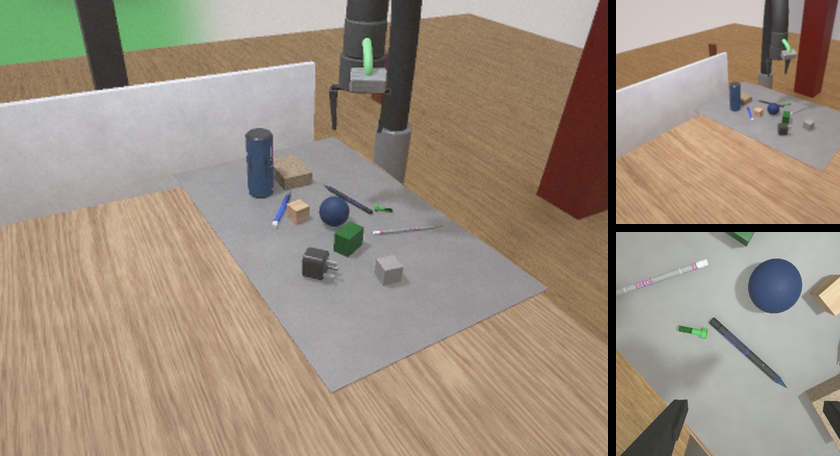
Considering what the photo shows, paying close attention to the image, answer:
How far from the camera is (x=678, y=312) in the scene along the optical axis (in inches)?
10.79

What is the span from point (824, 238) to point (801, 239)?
0.025m

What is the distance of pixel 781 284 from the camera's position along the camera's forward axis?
20.5 centimetres

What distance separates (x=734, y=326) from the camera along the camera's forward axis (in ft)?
0.908

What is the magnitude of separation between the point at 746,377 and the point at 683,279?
0.492 ft

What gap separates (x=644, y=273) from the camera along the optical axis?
0.858ft

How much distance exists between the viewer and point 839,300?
0.232 meters

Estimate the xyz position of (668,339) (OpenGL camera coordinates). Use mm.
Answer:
(-78, 5, -286)

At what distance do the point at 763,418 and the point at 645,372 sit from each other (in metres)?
0.180

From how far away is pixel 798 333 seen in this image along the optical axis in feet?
0.907

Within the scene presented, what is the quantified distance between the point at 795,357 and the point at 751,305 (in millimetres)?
90

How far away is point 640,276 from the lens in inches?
10.34

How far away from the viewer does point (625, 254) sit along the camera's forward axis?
0.839ft

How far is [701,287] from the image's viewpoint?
264 mm

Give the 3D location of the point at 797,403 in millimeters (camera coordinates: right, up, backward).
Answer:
(99, -84, -307)

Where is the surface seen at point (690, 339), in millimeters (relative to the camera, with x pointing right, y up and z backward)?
(-49, 5, -284)

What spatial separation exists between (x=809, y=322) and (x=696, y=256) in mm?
158

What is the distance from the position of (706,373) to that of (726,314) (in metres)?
0.085
